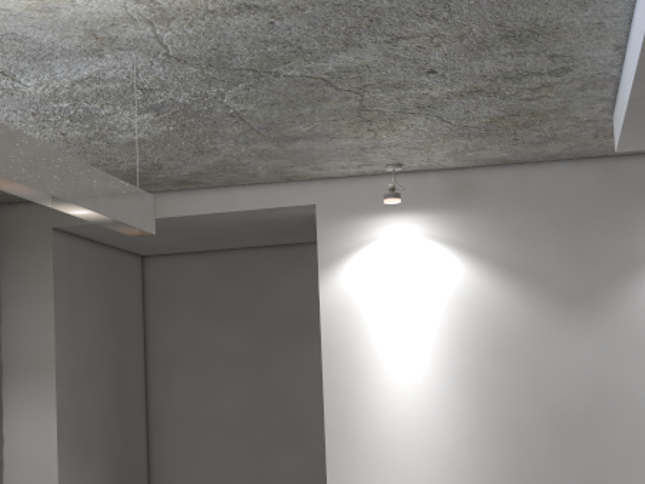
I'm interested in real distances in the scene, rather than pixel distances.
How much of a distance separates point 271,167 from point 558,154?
1.23m

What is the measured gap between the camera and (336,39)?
3.58 metres

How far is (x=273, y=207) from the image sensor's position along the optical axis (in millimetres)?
5845

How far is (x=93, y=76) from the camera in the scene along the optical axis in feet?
12.6

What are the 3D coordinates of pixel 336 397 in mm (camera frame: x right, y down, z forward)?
(60, 701, 5695)

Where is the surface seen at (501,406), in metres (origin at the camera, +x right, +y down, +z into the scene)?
(0.78, 0.72, 5.56)

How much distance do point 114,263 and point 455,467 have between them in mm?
2341

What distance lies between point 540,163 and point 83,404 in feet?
8.28

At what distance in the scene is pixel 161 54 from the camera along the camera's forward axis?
11.9 ft

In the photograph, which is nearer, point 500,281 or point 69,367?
point 500,281

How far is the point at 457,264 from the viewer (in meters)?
5.66

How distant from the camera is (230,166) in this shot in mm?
5421

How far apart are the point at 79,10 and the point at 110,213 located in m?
0.52

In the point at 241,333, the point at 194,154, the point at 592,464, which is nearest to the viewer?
the point at 194,154

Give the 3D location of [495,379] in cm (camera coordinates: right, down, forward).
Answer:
(75, 60, 558)

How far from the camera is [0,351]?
601cm

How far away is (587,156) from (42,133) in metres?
2.37

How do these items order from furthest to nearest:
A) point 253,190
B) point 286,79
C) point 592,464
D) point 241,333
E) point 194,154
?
point 241,333 → point 253,190 → point 592,464 → point 194,154 → point 286,79

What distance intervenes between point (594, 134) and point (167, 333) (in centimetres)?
308

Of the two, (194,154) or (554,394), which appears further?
(554,394)

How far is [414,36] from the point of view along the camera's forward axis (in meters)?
3.59

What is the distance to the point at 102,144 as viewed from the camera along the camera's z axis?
4.84m

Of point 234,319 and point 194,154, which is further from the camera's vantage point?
point 234,319
